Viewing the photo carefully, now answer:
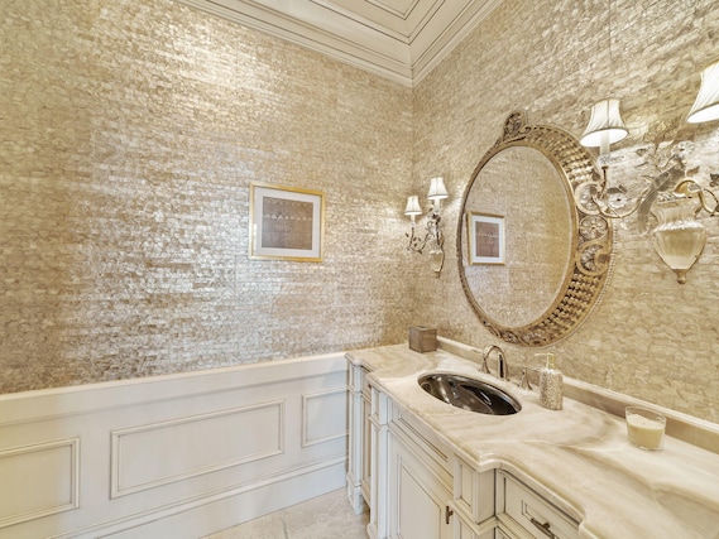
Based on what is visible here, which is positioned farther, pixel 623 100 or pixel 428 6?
pixel 428 6

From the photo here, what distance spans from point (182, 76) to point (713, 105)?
7.45 ft

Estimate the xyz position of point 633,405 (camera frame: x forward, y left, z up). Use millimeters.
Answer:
(1055, -1006, -501)

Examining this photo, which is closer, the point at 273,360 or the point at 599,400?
the point at 599,400

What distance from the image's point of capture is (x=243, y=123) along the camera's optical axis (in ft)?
5.98

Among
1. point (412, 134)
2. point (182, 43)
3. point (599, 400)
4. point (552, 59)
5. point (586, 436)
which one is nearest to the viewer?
point (586, 436)

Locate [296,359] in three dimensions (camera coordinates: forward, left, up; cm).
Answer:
(193, 42, -59)

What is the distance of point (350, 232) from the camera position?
7.03 ft

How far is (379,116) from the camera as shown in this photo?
2276 mm

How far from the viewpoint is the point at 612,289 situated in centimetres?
113

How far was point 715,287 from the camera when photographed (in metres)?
0.90

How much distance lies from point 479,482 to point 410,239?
1721 mm

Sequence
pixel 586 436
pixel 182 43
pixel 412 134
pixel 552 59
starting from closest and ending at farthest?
pixel 586 436, pixel 552 59, pixel 182 43, pixel 412 134

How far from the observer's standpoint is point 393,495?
1425 millimetres

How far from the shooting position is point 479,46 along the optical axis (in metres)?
1.77

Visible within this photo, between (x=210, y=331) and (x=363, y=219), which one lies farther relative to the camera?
(x=363, y=219)

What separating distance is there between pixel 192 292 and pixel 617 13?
7.69ft

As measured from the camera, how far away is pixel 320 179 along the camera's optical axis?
204 cm

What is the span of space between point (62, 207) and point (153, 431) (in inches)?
49.1

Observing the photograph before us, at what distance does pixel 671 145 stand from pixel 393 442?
1.63 meters

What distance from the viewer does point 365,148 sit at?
2211mm

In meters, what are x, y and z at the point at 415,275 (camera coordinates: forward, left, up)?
(2.35, -0.45, -0.05)

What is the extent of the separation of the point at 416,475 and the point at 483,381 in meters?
0.53
